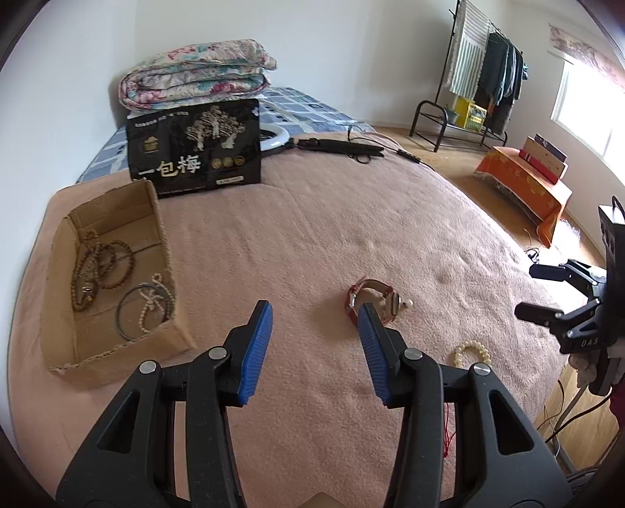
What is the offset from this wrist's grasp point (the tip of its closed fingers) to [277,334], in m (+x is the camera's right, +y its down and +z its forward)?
(-0.035, 0.051, 0.093)

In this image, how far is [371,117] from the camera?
1.858 m

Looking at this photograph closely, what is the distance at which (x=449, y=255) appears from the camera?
33.6 cm

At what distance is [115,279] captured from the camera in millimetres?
227

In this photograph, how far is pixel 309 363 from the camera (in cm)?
20.7

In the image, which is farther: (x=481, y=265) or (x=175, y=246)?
(x=481, y=265)

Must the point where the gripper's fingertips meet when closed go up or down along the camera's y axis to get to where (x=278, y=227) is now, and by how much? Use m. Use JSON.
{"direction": "up", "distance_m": 0.061}

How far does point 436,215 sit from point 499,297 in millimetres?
192

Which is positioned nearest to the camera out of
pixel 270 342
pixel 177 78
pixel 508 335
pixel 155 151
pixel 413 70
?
pixel 270 342

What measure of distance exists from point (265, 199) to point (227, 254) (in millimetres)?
127

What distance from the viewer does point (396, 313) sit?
0.237 m

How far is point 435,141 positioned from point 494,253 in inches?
76.81

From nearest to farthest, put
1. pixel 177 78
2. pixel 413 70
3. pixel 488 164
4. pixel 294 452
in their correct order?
pixel 294 452 → pixel 177 78 → pixel 488 164 → pixel 413 70

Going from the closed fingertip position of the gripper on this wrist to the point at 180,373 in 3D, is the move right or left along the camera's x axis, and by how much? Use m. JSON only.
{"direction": "left", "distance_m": 0.048}

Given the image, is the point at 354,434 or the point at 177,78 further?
the point at 177,78

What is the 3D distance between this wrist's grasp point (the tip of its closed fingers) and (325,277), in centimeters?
15.1

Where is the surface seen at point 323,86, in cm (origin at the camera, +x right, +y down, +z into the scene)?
(7.7, -118.5, 149.8)

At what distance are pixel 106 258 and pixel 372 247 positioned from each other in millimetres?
379

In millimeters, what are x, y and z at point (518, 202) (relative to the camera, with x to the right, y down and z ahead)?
(1482, -318, 1248)

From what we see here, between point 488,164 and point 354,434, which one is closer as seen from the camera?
point 354,434

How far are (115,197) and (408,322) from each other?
439 mm

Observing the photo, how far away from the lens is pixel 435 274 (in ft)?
1.002

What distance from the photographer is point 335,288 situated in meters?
0.271

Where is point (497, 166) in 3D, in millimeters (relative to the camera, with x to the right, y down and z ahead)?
(1297, -563, 1262)

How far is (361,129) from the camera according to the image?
759 millimetres

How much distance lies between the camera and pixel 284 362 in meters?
0.205

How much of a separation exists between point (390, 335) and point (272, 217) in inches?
11.31
